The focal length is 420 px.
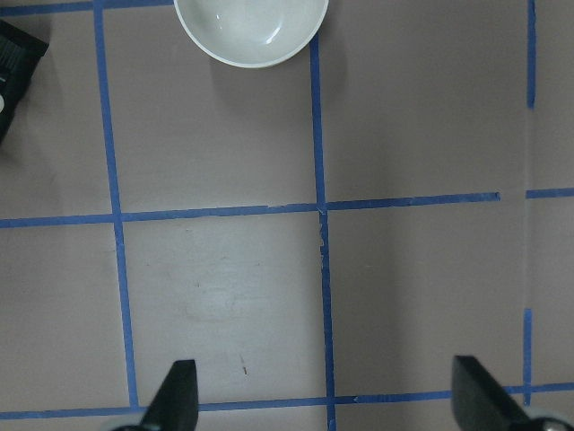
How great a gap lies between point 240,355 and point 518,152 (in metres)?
0.409

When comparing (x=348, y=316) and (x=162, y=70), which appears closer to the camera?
(x=162, y=70)

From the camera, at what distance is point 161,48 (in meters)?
0.462

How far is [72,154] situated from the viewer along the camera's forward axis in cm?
47.9

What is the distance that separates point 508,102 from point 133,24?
1.400 ft

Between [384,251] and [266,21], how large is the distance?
0.294 metres

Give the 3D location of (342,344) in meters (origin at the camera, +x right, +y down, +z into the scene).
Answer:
(0.059, 0.161, 0.519)

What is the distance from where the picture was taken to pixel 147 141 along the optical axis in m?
0.478

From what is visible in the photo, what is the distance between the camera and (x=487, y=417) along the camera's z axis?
0.376ft

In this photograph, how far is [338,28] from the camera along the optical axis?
45.8cm

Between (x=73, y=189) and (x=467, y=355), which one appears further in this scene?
(x=467, y=355)

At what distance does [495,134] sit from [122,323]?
496mm

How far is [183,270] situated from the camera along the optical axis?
50.2 centimetres

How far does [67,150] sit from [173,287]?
199mm

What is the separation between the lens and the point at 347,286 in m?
0.507

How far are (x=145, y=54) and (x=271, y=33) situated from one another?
5.54 inches

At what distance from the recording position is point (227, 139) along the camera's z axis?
0.478 meters

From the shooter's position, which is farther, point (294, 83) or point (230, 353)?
point (230, 353)

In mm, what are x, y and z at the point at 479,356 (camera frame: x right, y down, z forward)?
(231, 178, 523)

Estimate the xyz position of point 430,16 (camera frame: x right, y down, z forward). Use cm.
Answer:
(14.8, -21.5, 45.5)

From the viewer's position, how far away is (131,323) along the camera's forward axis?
0.513m
